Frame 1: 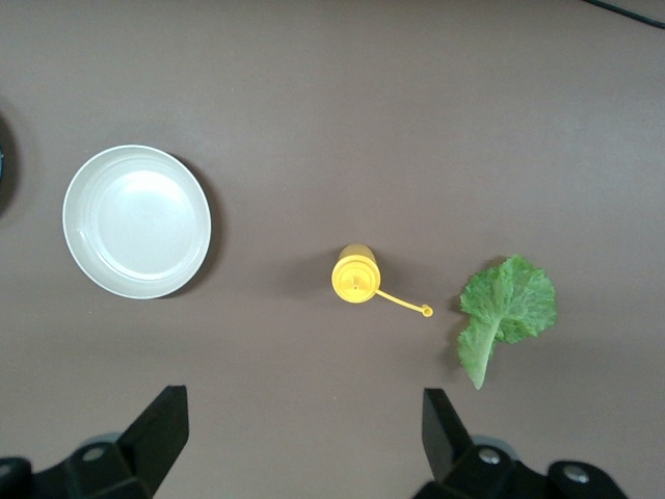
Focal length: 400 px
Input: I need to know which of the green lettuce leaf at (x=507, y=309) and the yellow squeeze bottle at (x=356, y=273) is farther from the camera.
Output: green lettuce leaf
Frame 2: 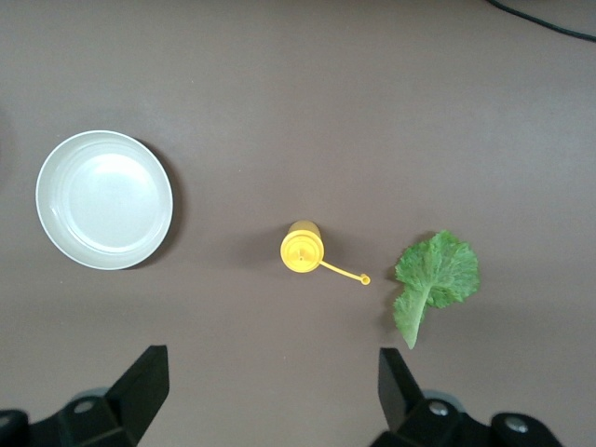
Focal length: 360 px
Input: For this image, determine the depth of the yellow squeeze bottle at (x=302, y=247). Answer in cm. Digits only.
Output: 38.0
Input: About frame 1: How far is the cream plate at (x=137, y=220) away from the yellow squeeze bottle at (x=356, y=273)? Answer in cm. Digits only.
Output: 33.1
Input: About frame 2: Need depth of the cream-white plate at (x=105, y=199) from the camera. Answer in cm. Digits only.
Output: 52.8
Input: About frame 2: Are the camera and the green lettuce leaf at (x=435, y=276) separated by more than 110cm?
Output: No.
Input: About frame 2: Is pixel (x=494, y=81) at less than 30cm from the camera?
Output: No.
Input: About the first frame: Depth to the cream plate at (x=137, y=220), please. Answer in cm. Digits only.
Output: 53.5
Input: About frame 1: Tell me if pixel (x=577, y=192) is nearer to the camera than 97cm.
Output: Yes.
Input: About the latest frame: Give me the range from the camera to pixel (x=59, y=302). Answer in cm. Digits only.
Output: 55.5
